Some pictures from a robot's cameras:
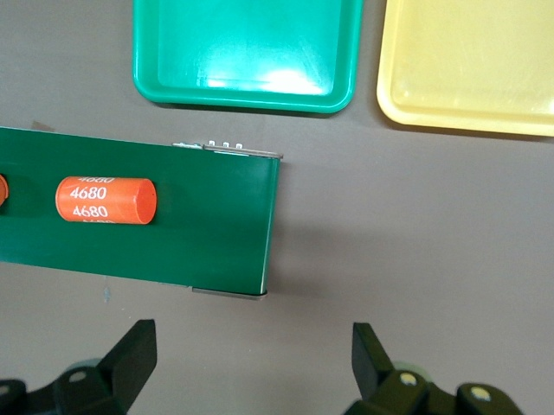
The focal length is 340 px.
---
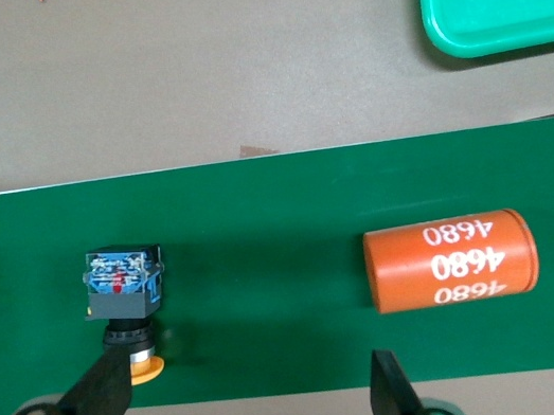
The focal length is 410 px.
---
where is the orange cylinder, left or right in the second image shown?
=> Right
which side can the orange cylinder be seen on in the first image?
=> Left
